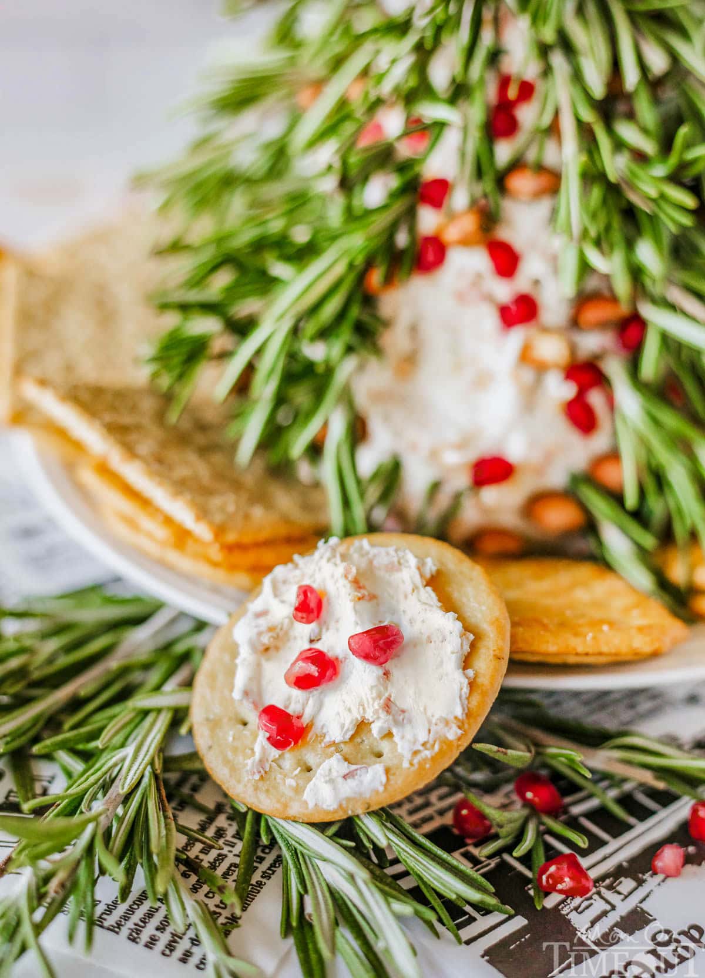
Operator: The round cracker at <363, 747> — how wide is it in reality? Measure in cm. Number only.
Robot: 5.3
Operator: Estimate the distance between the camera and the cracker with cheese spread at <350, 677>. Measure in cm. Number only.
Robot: 18.4
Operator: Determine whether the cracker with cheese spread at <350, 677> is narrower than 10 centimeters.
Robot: yep
